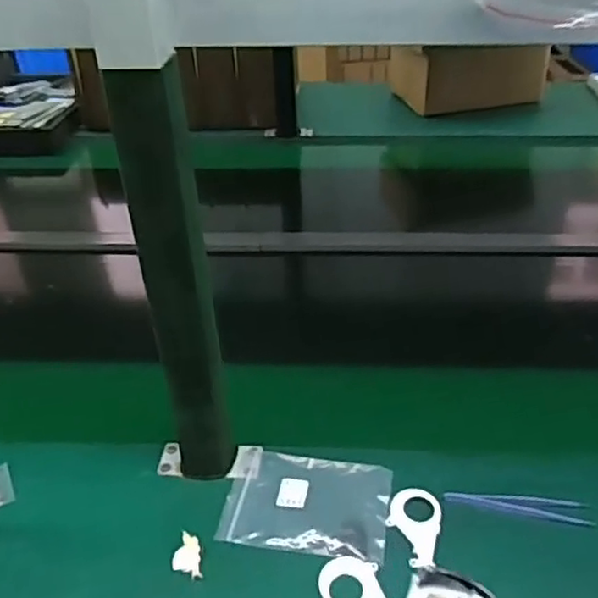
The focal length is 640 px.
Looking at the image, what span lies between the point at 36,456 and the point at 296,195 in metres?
1.026

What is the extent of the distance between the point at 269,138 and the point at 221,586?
42.76 inches

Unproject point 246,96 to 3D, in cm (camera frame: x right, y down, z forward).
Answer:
(-11.9, -46.2, 144.3)

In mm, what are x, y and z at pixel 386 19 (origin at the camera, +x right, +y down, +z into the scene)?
(59, -188, 423)

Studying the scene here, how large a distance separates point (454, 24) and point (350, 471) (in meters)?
0.415

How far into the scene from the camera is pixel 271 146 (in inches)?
57.51

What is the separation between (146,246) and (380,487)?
12.58 inches

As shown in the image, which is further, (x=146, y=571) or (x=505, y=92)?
(x=505, y=92)

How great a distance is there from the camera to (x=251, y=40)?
44.2 cm

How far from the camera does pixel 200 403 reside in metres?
0.571

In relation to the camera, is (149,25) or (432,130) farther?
(432,130)

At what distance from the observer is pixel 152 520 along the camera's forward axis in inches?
23.85

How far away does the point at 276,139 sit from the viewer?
1436 mm

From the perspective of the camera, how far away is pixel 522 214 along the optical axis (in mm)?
1747

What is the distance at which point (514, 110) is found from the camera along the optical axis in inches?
63.45

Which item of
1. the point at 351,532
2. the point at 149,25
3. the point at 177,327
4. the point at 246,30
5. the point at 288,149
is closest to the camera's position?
the point at 149,25

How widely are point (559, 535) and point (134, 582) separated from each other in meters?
0.421

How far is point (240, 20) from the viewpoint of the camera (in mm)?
431

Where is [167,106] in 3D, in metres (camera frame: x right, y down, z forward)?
(-0.088, -0.130, 0.428)

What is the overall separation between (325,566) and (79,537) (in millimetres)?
228

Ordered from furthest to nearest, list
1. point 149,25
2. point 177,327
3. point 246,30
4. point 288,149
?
point 288,149, point 177,327, point 246,30, point 149,25

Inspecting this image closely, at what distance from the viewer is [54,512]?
24.33 inches

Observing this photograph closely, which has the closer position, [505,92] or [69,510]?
[69,510]
